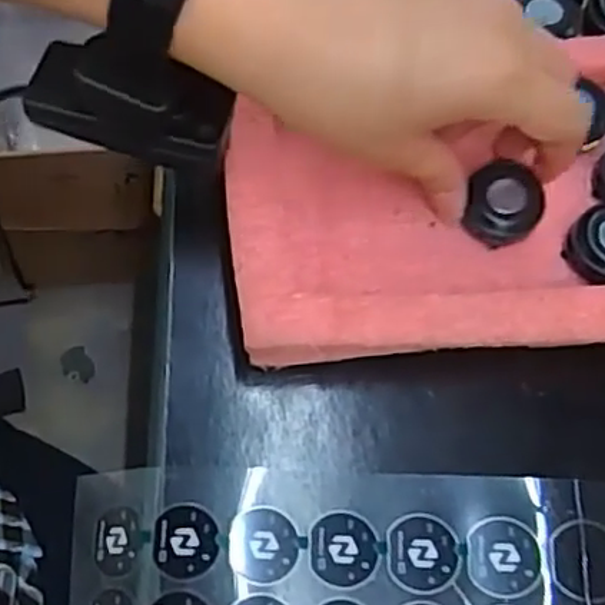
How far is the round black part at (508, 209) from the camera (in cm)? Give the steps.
Edge pixels: (502, 158), (502, 247)
True span ≈ 3.2 cm
Span in pixels = 247 - 158 = 89 px
Focal length ≈ 810 px
Depth = focal length × true span / span in pixels = 810 × 3.2 / 89 = 29.1 cm
